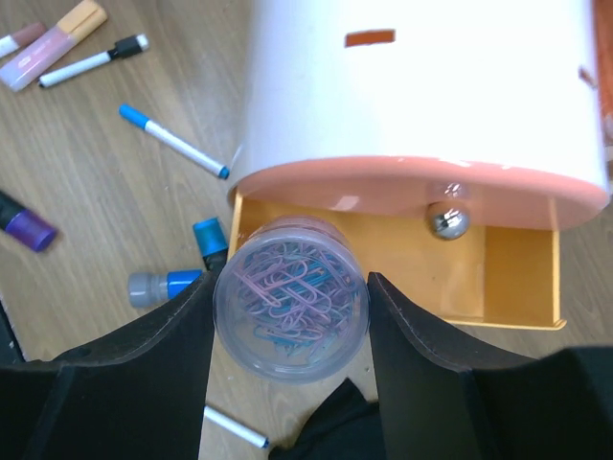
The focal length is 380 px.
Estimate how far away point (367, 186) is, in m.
0.18
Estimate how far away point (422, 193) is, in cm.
17.9
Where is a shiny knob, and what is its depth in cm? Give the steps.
Position in the image: (447, 218)
Edges: (428, 224), (468, 216)
Size in the image = √((468 - 428)² + (224 - 216)²) = 41 px
Real size ≈ 2.1 cm
Depth = focal length × real size / size in the image = 380 × 2.1 / 41 = 19.5 cm
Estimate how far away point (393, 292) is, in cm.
11.8
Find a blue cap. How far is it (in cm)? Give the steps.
Position in the image: (207, 230)
Edges: (204, 220), (215, 252)
Size in the image = √((215 - 204)² + (252 - 220)²) = 34 px
Real size ≈ 3.2 cm
Depth = focal length × real size / size in the image = 380 × 3.2 / 34 = 35.8 cm
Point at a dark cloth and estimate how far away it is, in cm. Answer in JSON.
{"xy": [343, 430], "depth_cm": 35.8}
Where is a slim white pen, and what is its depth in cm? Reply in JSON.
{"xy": [261, 441], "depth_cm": 35.5}
